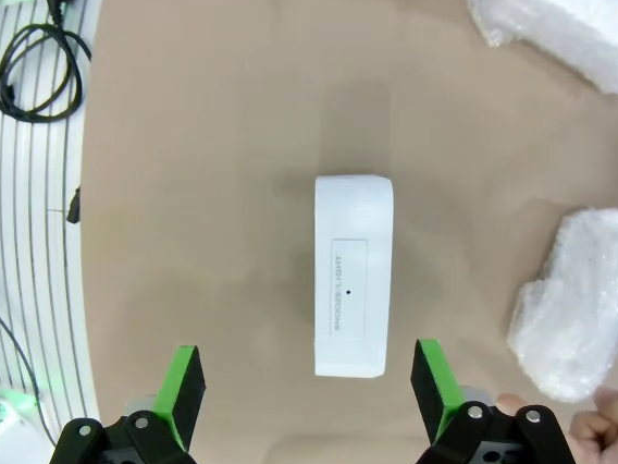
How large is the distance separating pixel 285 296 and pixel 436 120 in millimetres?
184

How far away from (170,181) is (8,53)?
34.6 centimetres

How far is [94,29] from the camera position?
0.389 metres

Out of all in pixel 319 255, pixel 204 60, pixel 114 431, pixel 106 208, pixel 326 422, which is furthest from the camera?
pixel 326 422

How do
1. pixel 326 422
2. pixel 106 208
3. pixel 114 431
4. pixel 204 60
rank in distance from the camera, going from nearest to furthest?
pixel 114 431, pixel 204 60, pixel 106 208, pixel 326 422

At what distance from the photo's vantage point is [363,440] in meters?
0.342

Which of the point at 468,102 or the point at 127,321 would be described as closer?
the point at 468,102

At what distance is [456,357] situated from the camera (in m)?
0.327

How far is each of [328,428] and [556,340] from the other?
21.6cm

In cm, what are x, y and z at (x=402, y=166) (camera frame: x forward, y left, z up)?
(29.7, -7.1, 5.1)

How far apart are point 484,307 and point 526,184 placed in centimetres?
11.1

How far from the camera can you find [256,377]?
1.078ft

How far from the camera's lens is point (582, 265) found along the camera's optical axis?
0.853 feet

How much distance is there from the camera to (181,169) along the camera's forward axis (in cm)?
29.7

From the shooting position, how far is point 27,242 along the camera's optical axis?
44.3cm

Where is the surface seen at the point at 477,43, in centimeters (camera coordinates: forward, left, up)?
(27.8, -13.7, 15.4)

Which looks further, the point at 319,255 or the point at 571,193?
the point at 571,193

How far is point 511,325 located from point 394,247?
12.5 cm

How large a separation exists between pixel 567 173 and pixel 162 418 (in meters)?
0.352

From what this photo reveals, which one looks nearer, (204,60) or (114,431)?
(114,431)

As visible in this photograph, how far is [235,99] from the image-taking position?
0.943 ft

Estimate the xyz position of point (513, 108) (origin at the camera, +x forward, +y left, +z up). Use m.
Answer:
(0.288, -0.169, 0.102)

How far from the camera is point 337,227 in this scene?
0.771 ft
